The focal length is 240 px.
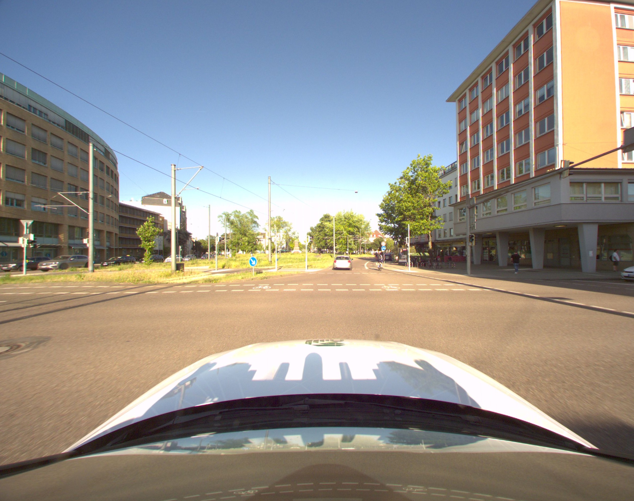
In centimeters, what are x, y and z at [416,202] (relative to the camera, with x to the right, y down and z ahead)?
(1179, -574, 2949)

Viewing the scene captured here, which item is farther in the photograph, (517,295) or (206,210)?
(206,210)

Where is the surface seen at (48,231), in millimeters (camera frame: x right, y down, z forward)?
(-43177, -2795, 37561)

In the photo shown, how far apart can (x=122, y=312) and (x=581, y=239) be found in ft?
97.1

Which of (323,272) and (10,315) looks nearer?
(10,315)

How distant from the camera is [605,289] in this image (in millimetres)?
10471

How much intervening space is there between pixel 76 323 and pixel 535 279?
69.5 feet

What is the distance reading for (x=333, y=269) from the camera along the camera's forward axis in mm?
22034

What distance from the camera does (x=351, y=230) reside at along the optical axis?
77.7 m

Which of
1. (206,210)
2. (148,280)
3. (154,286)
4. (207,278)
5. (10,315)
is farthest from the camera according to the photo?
(206,210)

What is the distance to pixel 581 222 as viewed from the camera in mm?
19245

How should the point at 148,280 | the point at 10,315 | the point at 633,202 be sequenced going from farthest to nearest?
1. the point at 633,202
2. the point at 148,280
3. the point at 10,315

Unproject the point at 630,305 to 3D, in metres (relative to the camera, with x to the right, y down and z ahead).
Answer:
(8.99, 1.63, 6.90)

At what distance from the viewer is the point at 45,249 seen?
36.8 m

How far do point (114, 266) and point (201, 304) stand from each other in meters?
30.7

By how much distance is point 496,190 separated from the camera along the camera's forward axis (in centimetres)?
2454

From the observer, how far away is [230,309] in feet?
20.8

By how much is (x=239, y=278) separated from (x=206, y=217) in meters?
38.3

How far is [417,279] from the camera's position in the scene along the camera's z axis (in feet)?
45.5

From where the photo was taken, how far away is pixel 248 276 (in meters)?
14.2

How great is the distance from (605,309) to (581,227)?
62.4 ft

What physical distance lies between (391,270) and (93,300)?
68.4 ft
